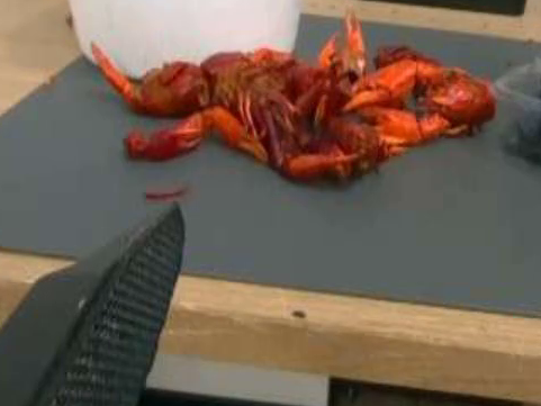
the point at (423, 82) depth = 377 mm
the point at (55, 113) depth = 409 mm
the point at (23, 228) depth = 303 mm
the point at (303, 222) depth = 307 mm
the point at (457, 116) depth = 382 mm
